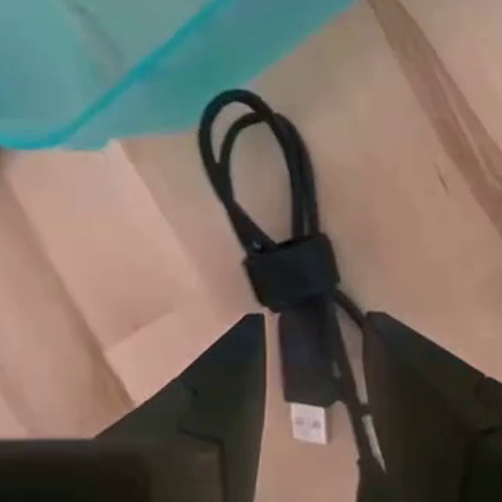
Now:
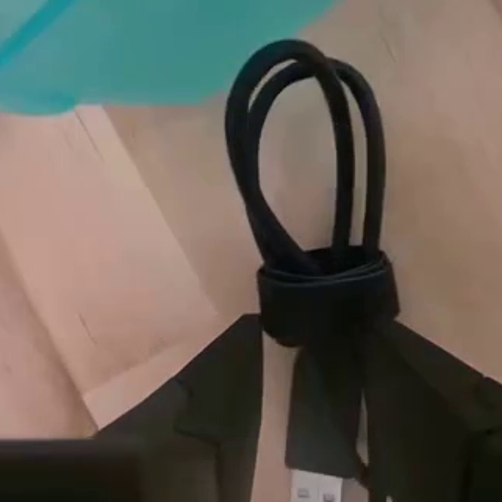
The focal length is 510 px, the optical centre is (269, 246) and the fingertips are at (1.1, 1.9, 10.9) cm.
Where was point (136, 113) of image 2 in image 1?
[139, 138]
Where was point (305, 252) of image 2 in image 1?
[277, 244]
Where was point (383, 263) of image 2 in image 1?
[327, 244]
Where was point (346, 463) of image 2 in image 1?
[327, 391]
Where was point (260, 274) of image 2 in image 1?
[245, 264]
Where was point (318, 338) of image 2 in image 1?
[293, 304]
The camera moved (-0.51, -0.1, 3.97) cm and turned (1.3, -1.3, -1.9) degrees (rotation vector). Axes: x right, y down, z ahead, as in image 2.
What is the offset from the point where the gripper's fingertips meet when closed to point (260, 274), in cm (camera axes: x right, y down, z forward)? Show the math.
In image 1: (245, 264)
Lens distortion: small
Without the rotation = (245, 264) rotated by (-1.3, 1.3, 1.9) degrees = (256, 275)
Disparity in x = 256 - 260 = -4 px, too small to triangulate
Estimated depth ≈ 10.1 cm
Right of the camera = (x - centre x) × depth / focal length = (260 - 269) × 10.1 / 510 = -0.2 cm
Down from the camera = (y - centre y) × depth / focal length = (274 - 246) × 10.1 / 510 = 0.6 cm
From the fingertips = (right, down, depth) - fingertips = (-0.2, 0.6, 10.1) - (1.1, 1.9, 10.9) = (-1.3, -1.3, -0.8) cm
Is that point where the fingertips would close? maybe
